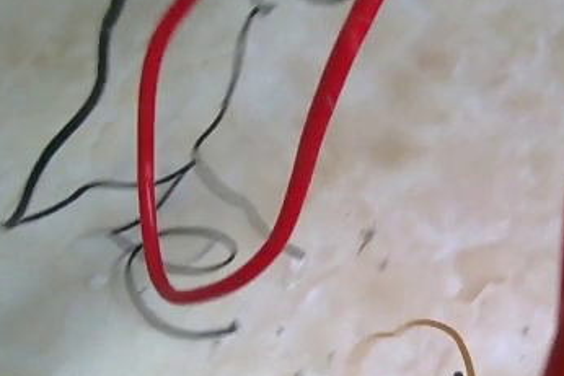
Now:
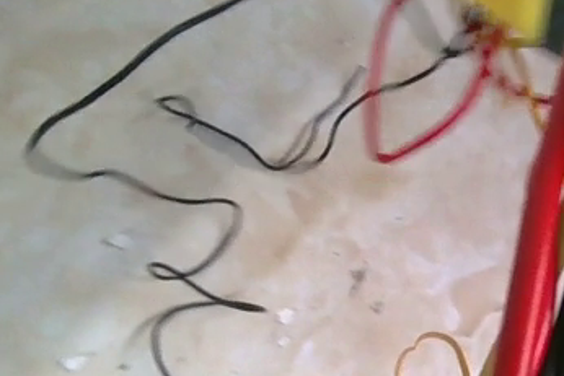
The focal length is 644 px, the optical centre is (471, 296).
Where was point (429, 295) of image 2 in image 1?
[433, 260]
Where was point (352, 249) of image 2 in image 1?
[364, 210]
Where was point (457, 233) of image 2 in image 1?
[464, 207]
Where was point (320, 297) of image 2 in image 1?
[330, 249]
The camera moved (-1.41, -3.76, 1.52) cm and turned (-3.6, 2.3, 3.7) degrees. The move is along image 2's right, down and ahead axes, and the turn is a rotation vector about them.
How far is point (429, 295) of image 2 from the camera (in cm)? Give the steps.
In image 1: (433, 260)
Lens distortion: small
Without the rotation = (433, 260) rotated by (3.6, -2.3, -3.7) degrees = (403, 222)
Disparity in y = 222 - 295 = -73 px
Pixels from centre = 222 - 296 = -74 px
Depth = (focal length * move down - pixels from centre * move ahead) / disparity = (644 * (-3.76) - (-74) * 1.52) / (-73) = (-2421.44 - (-112.48)) / (-73) = -2308.96 / (-73) = 31.6 cm
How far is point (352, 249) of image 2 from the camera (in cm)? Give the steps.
In image 1: (364, 210)
Lens distortion: small
Without the rotation = (364, 210) rotated by (3.6, -2.3, -3.7) degrees = (329, 176)
Disparity in y = 176 - 249 = -73 px
Pixels from centre = 176 - 296 = -120 px
Depth = (focal length * move down - pixels from centre * move ahead) / disparity = (644 * (-3.76) - (-120) * 1.52) / (-73) = (-2421.44 - (-182.4)) / (-73) = -2239.04 / (-73) = 30.7 cm
